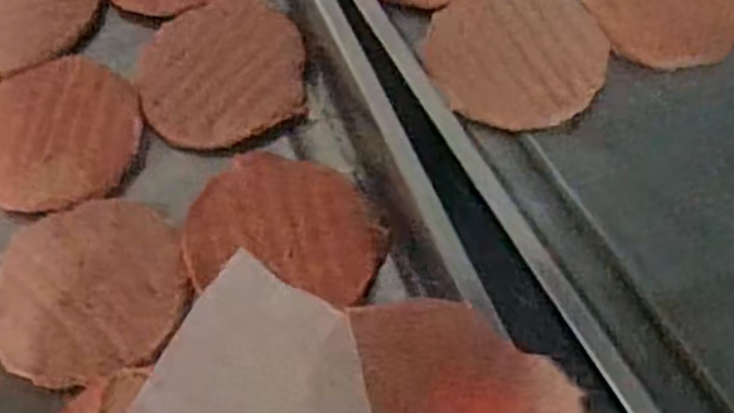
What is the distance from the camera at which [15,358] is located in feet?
1.481

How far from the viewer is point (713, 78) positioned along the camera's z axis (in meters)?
0.530

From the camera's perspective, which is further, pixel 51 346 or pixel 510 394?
pixel 51 346

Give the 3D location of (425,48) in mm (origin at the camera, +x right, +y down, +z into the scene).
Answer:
(38, -102, 537)

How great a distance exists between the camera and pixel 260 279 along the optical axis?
0.889ft

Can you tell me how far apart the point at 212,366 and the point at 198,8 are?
1.170 feet

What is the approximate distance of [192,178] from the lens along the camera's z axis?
1.649ft

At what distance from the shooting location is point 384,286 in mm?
473

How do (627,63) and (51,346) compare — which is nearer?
(51,346)

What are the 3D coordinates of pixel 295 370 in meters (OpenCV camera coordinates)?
(-0.023, 0.052, 0.262)

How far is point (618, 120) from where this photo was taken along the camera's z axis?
519 mm

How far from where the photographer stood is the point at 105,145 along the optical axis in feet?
1.684

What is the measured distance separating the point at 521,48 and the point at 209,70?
0.198m

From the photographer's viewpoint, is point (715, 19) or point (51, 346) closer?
point (51, 346)

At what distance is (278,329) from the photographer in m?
0.266

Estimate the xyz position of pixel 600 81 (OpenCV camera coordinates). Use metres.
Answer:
(0.146, -0.078, 0.524)

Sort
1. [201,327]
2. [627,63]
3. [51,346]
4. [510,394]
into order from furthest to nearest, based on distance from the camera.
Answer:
1. [627,63]
2. [51,346]
3. [510,394]
4. [201,327]

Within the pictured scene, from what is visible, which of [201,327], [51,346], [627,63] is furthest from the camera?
[627,63]

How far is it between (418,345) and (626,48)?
1.061 ft

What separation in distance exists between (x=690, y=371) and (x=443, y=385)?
0.215 m

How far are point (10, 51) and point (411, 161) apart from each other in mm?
288

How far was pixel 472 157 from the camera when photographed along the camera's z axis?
0.462 meters

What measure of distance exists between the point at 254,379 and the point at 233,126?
0.286m
